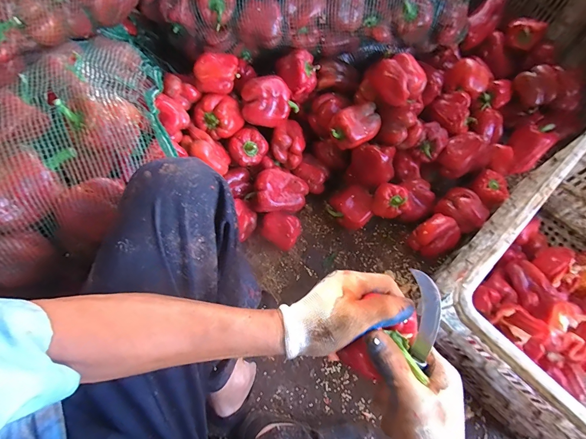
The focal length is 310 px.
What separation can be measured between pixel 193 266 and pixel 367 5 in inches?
26.54

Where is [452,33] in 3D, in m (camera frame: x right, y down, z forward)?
(0.360, -0.420, 0.707)

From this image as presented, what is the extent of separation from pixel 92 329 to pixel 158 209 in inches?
4.97

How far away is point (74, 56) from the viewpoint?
49.3 cm

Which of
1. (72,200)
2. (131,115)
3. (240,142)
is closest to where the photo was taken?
(72,200)

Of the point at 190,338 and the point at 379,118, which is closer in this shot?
the point at 190,338

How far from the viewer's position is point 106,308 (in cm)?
29.2

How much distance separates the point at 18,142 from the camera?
1.406ft

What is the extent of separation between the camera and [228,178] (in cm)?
71.5

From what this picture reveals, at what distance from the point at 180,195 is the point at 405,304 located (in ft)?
0.85

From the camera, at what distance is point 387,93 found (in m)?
0.69

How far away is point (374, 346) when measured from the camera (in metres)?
0.30

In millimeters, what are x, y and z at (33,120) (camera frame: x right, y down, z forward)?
(-369, -141, 444)

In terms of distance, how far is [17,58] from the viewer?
1.689ft

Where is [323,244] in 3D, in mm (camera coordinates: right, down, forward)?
(75, 61, 757)

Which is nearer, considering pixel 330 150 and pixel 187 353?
pixel 187 353

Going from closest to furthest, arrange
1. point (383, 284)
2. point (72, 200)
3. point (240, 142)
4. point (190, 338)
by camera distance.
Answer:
point (190, 338) < point (383, 284) < point (72, 200) < point (240, 142)

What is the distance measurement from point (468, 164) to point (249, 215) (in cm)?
51.5

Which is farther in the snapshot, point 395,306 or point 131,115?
point 131,115

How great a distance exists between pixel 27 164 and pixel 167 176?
232mm

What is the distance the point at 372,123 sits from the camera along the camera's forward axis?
69.5 centimetres

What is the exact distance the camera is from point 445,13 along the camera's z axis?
692 millimetres

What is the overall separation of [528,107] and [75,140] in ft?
3.23
